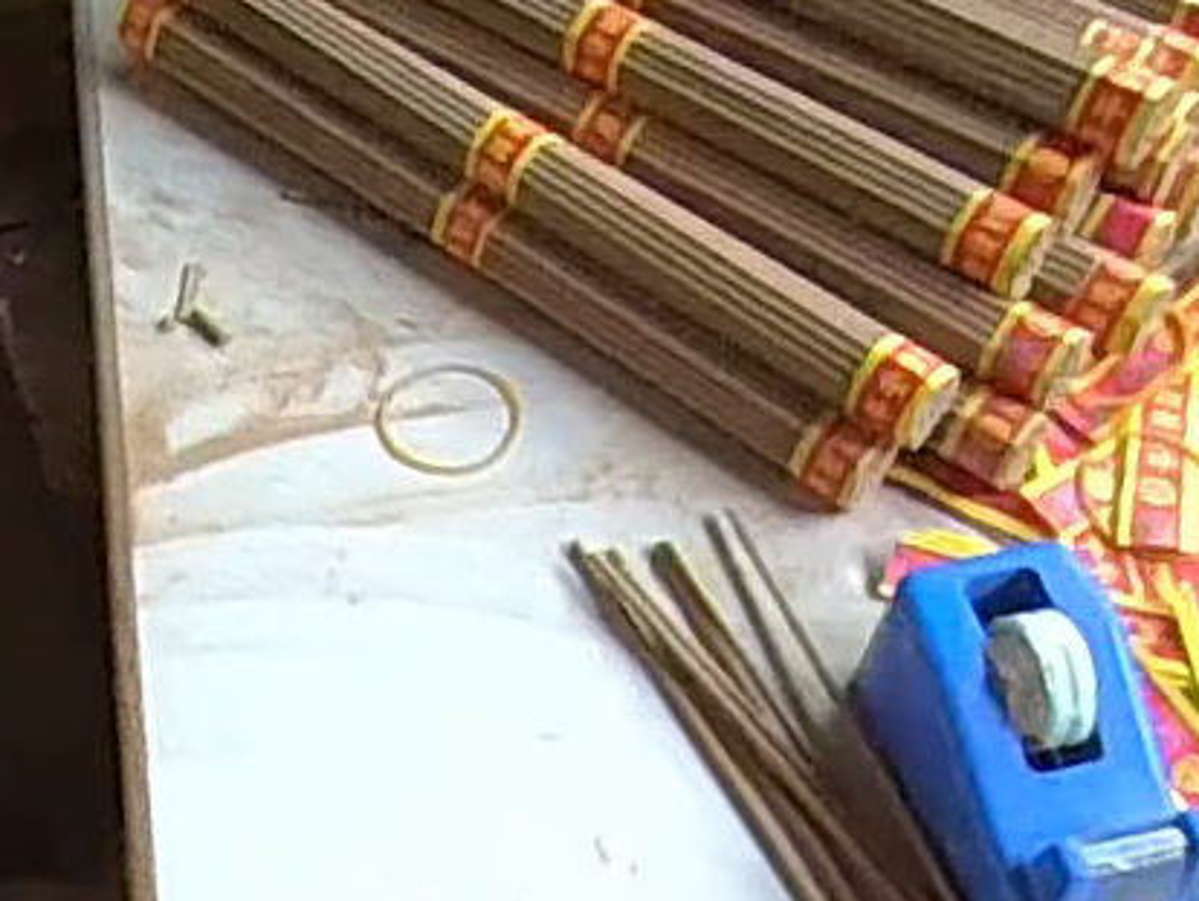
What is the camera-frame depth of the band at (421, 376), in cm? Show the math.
Edges: (369, 420), (525, 420)
Real size parallel to the image plane ≈ 4.9 cm
Size in pixels = 525 - 369 = 156 px
Focal length ≈ 1720 px
Depth = focal length * real size / size in pixels = 1720 * 4.9 / 156 = 54.0 cm
